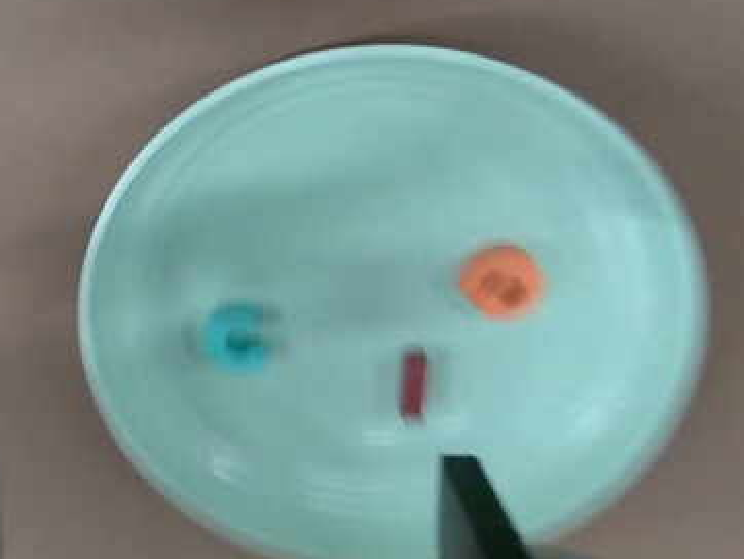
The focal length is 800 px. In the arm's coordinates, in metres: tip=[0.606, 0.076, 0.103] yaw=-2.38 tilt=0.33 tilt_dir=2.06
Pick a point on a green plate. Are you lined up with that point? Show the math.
Green plate: at (292, 229)
Spot straight below the gripper: (267, 232)
Offset right in the picture ≈ 0.009 m
Offset up in the picture ≈ 0.001 m
Picture right, in the arm's axes = (cos(yaw), sin(yaw)) = (cos(-2.38), sin(-2.38)) = (-0.724, -0.690)
Picture up, in the arm's axes = (-sin(yaw), cos(yaw)) = (0.690, -0.724)
Move = offset right * picture right + offset up * picture up = 0.009 * (-0.724, -0.690) + 0.001 * (0.690, -0.724) = (-0.006, -0.007) m
New position = tip + move = (0.606, 0.076) + (-0.006, -0.007) = (0.600, 0.069) m
Length of the move = sqrt((-0.006)^2 + (-0.007)^2) = 0.009 m
Lined up (within 0.02 m)? 0.009 < 0.02, so yes
